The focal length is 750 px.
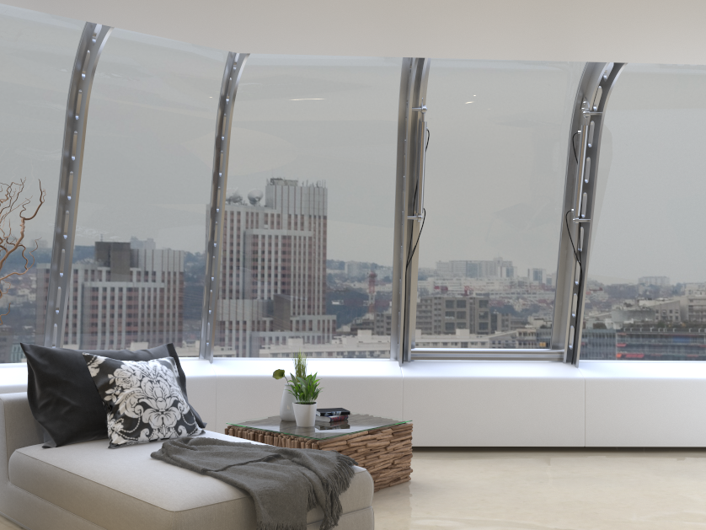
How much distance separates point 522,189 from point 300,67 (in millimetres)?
2133

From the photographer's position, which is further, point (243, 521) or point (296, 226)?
point (296, 226)

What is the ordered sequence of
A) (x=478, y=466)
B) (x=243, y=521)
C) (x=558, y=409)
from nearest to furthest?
1. (x=243, y=521)
2. (x=478, y=466)
3. (x=558, y=409)

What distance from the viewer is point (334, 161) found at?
630 cm

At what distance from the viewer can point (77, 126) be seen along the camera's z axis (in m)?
5.49

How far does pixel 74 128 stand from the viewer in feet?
18.2

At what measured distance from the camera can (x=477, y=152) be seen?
6.32 meters

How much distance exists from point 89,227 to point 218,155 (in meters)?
1.18

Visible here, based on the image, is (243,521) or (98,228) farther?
(98,228)

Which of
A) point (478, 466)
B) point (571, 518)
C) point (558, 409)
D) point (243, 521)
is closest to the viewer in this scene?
point (243, 521)

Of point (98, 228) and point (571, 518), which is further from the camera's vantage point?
point (98, 228)

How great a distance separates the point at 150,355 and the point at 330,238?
7.18 ft

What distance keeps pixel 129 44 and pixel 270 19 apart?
1.56 metres

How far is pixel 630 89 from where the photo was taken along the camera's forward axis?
240 inches

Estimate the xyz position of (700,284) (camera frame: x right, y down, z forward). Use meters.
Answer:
(3.12, 0.17, 6.63)

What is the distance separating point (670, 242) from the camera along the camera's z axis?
654 centimetres

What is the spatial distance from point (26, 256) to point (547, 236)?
424 centimetres

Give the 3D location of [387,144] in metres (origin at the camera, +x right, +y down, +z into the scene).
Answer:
(0.29, -1.01, 6.28)

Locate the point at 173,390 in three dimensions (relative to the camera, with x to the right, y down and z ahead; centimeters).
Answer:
(-105, 74, 441)

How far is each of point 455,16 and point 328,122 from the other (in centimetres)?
209

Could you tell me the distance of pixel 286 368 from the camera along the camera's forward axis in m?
6.33

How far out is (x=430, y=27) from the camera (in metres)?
4.48

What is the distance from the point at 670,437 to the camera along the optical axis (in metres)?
6.25
